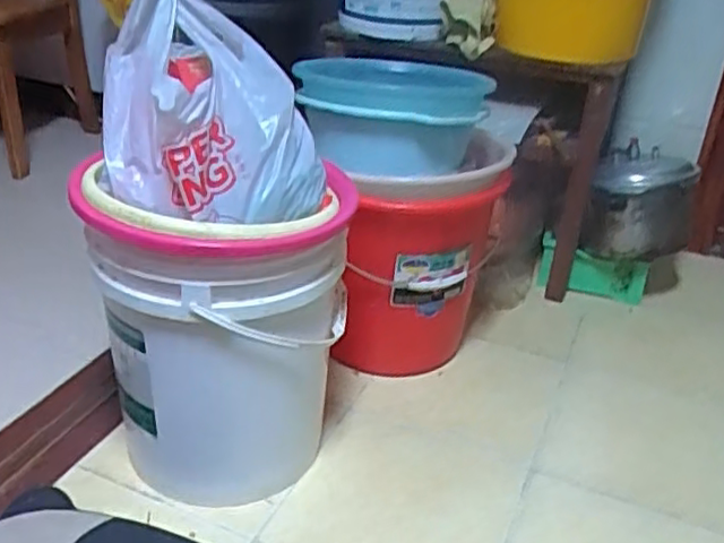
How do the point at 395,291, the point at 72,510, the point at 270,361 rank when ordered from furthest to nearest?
the point at 395,291 > the point at 72,510 > the point at 270,361

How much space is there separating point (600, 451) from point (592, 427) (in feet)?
0.20

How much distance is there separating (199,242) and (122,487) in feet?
1.46

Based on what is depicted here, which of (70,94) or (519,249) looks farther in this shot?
(70,94)

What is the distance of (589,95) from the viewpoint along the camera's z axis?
1456mm

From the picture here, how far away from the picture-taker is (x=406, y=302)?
1.22 m

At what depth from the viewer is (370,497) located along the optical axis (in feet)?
3.43

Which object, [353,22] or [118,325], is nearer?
[118,325]

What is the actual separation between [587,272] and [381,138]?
67.1 centimetres

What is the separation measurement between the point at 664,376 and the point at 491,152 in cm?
50.0

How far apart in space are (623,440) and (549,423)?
0.381 feet

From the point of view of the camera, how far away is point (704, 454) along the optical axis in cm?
117.6

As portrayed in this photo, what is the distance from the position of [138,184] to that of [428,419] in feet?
2.05

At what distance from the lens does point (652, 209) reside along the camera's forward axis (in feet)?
5.12

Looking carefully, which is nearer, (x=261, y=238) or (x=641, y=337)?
(x=261, y=238)

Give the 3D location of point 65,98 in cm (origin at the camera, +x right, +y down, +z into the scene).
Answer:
(-100.2, -58.2, 248.9)

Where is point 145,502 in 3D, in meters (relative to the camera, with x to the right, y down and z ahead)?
(-0.294, 0.314, 1.004)

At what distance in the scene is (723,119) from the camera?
5.766ft

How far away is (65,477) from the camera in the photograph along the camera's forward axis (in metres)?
1.06

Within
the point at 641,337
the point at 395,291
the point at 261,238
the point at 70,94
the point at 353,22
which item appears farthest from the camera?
the point at 70,94

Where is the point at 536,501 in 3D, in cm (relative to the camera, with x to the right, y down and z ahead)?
(25.2, 33.2, 108.4)

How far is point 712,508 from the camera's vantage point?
3.582 ft

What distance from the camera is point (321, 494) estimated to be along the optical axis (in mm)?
1037
